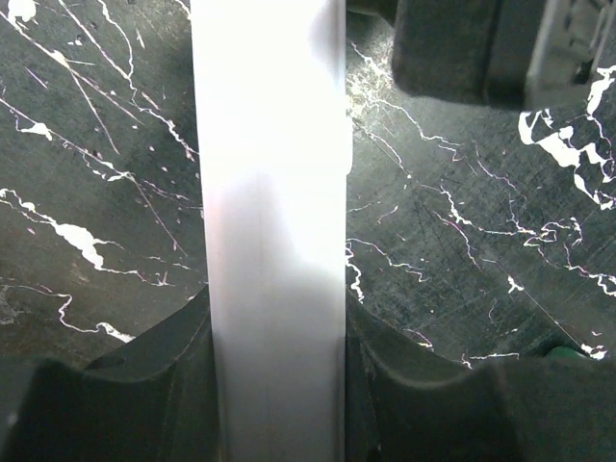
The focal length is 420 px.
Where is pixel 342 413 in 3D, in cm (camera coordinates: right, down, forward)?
(0.8, 4.4, 9.9)

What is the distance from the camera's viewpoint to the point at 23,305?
0.20 meters

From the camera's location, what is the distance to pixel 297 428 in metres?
0.10

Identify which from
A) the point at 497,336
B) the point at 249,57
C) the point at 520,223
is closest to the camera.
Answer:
the point at 249,57

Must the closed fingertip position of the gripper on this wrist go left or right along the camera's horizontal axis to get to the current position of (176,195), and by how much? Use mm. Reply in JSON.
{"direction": "left", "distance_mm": 51}

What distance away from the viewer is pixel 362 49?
186mm

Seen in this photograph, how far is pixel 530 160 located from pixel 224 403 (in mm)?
206

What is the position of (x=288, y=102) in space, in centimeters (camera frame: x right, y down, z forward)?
(-0.3, -2.1, 6.8)

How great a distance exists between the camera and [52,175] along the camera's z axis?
0.579 ft

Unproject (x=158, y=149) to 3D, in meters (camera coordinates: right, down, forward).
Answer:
(-0.067, -0.036, 0.183)

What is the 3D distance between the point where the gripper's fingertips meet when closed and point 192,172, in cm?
7.5

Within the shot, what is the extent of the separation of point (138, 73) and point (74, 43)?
2.6 centimetres

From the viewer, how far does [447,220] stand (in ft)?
0.76

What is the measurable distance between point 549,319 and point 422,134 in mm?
164

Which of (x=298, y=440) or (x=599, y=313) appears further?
(x=599, y=313)

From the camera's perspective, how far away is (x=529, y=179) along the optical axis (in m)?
0.23

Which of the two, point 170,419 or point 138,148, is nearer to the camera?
point 170,419

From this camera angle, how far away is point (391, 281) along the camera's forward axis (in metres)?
0.24

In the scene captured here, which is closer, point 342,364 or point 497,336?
point 342,364

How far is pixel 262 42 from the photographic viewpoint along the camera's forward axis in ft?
0.22

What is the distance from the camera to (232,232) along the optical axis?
79mm

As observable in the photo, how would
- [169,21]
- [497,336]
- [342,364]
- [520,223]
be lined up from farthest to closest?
[497,336]
[520,223]
[169,21]
[342,364]

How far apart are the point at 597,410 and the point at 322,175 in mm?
50

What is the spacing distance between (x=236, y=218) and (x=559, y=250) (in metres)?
0.25

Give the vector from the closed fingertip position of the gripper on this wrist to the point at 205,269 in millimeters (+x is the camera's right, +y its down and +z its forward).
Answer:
(-42, 1, 62)

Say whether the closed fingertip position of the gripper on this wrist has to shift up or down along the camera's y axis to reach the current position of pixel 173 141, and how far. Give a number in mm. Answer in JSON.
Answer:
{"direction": "up", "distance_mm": 59}

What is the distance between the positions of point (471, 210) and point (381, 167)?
2.38 inches
